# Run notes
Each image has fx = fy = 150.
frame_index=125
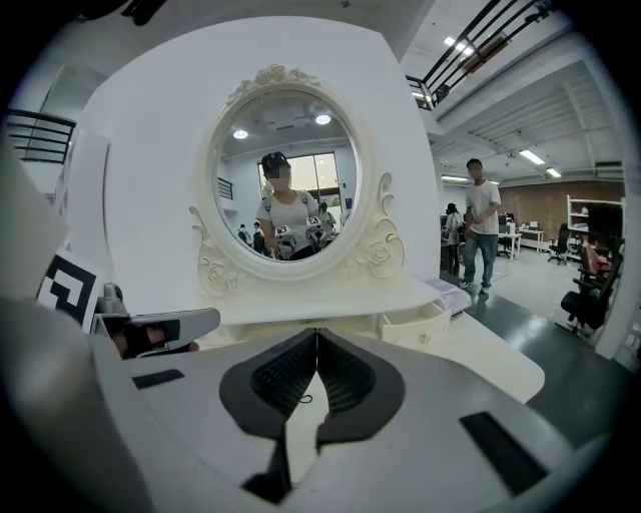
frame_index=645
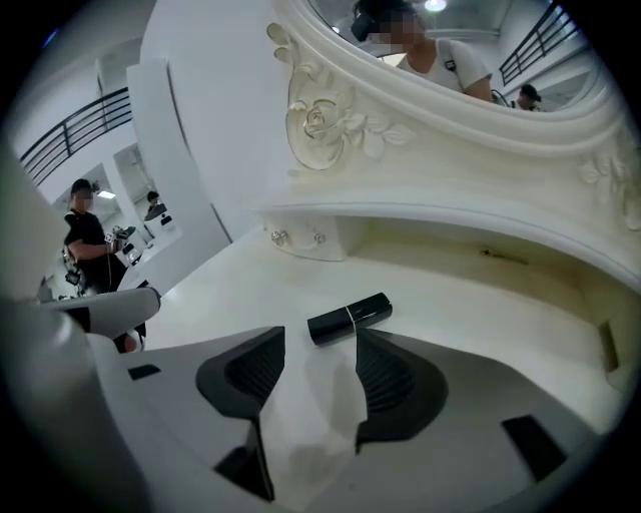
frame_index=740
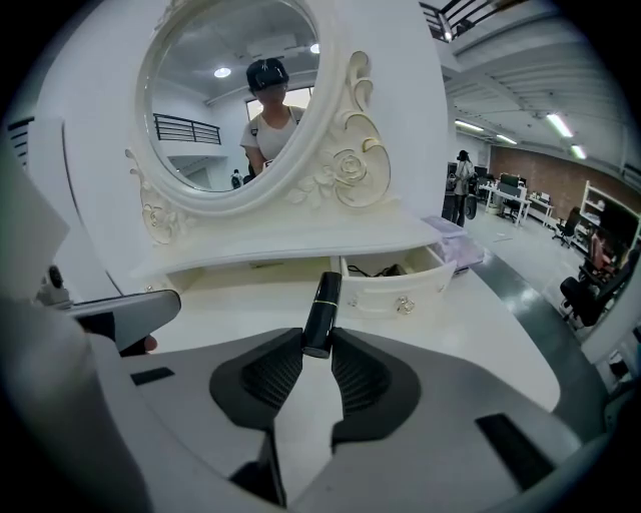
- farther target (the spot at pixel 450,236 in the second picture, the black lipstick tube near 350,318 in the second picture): the spot at pixel 450,236 in the second picture
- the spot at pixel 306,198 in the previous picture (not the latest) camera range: 17 centimetres
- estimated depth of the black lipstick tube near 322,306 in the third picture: 12 centimetres
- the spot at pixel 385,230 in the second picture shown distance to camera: 24 centimetres
